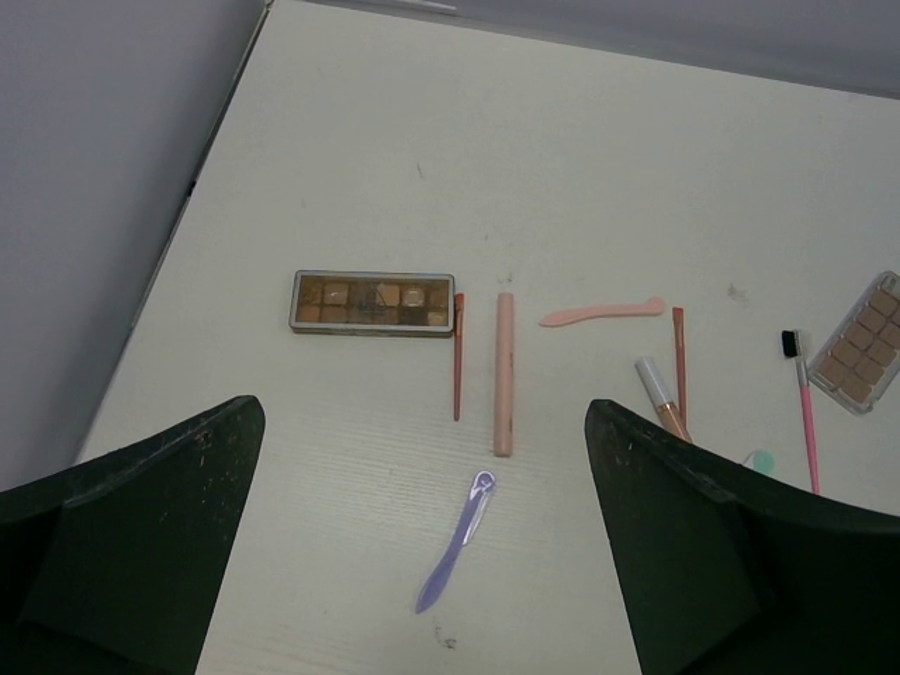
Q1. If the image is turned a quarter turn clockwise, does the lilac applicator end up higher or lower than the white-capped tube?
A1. higher

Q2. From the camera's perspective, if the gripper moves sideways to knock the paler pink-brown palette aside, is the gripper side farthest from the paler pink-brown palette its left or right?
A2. left

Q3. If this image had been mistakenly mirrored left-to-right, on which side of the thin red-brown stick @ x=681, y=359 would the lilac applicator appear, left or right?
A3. right

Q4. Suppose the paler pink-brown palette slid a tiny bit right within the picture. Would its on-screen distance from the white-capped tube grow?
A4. yes

